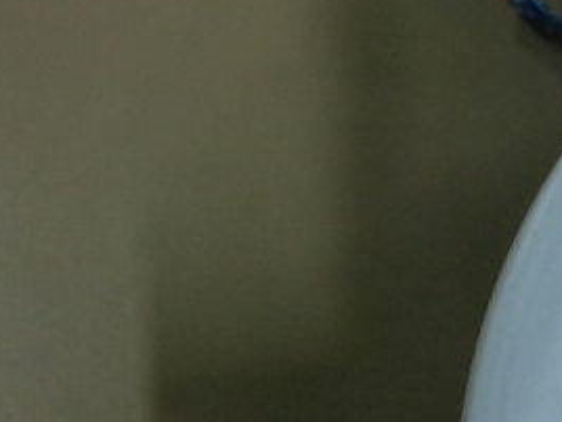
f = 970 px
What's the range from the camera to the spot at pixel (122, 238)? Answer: 18.8 centimeters
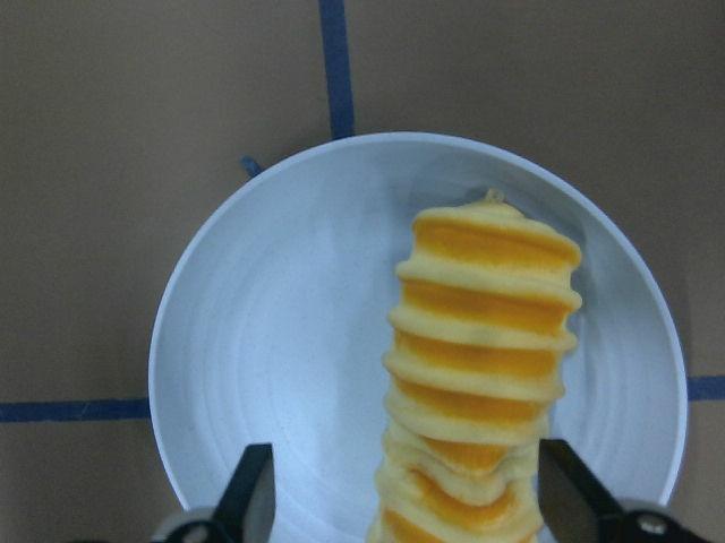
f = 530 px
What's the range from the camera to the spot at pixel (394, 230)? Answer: 21.1 centimeters
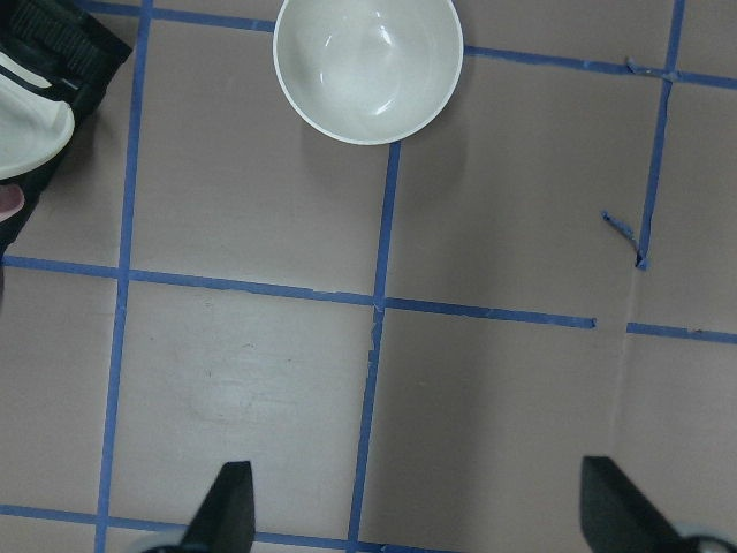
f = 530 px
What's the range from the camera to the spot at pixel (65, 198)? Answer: 49.2 centimeters
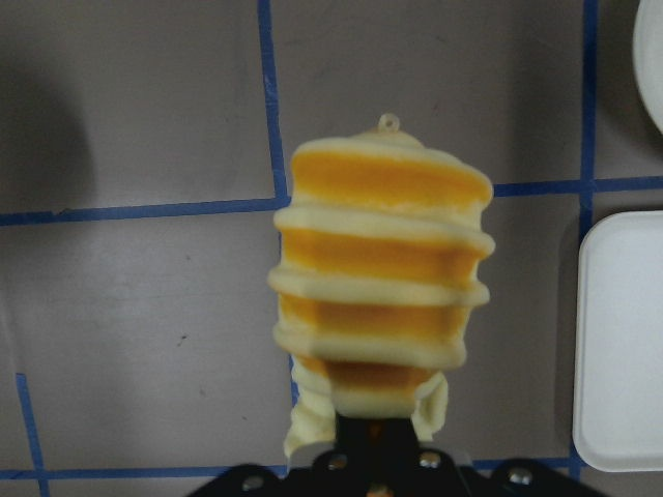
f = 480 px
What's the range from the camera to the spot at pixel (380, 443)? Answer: 12.7 centimeters
